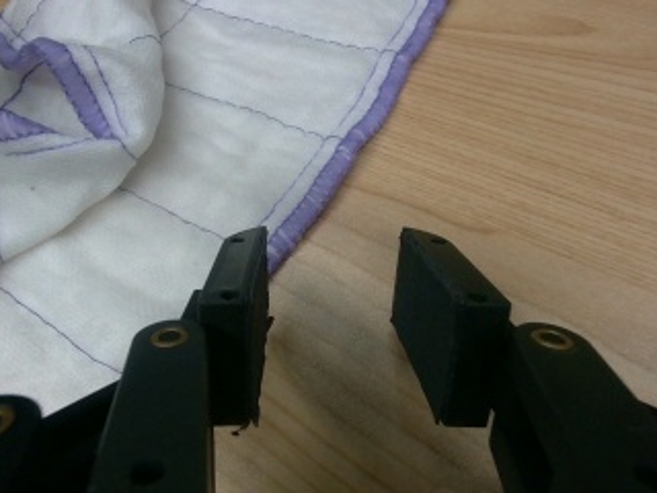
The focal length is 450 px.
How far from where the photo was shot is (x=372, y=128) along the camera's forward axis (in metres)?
0.144

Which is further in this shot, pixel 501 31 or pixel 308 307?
pixel 501 31

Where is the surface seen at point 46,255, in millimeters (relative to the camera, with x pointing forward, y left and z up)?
(127, 85, -3)

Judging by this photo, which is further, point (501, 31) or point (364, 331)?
point (501, 31)

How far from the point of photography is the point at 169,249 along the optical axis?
0.125 meters

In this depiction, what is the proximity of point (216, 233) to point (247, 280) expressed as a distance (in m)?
0.056

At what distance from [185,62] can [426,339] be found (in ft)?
0.472

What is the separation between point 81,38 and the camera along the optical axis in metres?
0.158

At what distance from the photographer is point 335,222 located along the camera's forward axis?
129 millimetres

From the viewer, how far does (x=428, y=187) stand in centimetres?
13.4

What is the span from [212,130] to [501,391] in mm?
119

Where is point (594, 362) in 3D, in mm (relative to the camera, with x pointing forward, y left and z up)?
(64, -36, -16)

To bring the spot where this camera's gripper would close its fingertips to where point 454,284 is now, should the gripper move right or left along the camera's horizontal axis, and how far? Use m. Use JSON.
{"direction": "right", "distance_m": 0.021}

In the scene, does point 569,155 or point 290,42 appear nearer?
point 569,155

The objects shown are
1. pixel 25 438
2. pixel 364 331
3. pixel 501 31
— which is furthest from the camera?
pixel 501 31

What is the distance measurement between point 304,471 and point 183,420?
5.6 centimetres

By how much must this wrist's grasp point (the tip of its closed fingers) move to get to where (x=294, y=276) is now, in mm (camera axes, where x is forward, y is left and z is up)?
(8, 8, -2)

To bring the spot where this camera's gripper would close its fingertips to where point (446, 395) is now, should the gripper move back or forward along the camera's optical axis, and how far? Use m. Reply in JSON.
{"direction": "back", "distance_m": 0.040}

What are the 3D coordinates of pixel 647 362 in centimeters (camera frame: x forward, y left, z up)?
(10.6, -7.1, -2.6)

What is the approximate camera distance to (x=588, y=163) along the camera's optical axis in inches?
5.31

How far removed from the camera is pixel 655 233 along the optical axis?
0.123m

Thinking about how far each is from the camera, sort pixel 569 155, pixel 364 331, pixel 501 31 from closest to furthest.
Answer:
pixel 364 331
pixel 569 155
pixel 501 31

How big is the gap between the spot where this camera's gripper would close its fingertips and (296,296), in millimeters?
11

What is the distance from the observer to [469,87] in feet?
0.503

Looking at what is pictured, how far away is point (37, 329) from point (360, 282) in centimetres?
8.9

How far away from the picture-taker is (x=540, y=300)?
11.5 cm

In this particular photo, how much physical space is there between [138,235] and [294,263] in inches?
1.90
